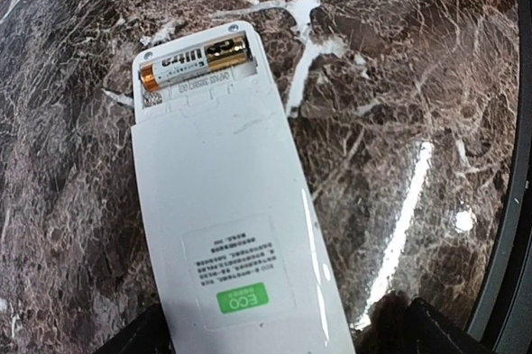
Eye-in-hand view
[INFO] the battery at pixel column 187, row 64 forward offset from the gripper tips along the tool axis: 0.052 m
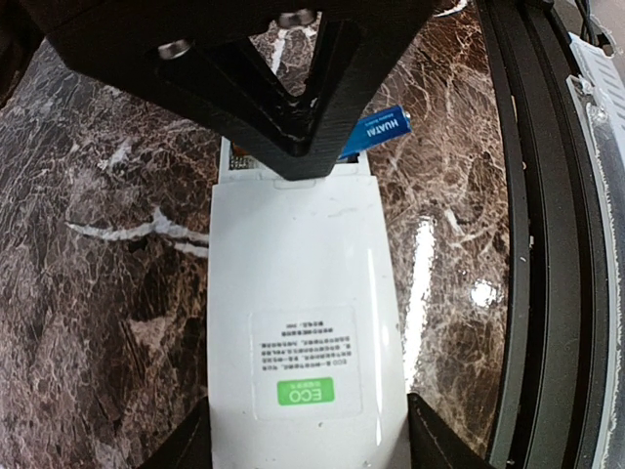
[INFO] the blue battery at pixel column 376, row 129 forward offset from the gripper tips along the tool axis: 0.044 m
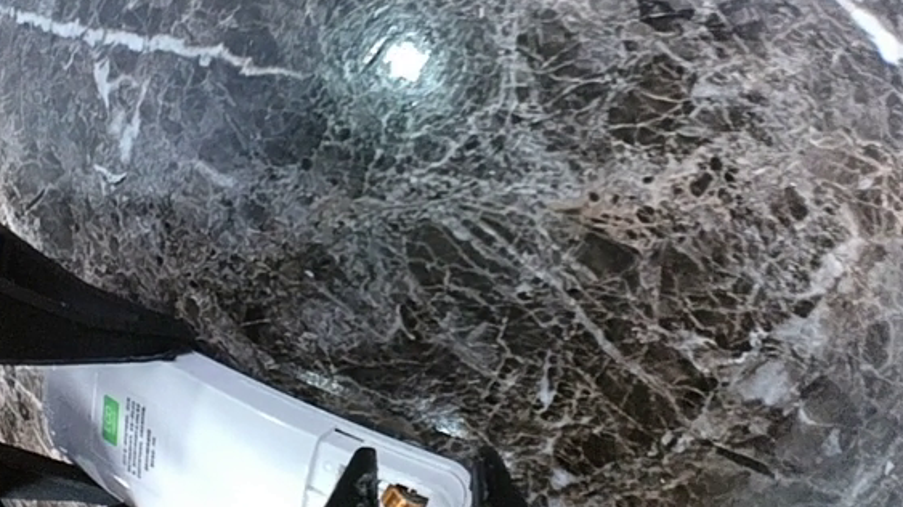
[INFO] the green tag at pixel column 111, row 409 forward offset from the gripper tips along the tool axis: 0.030 m
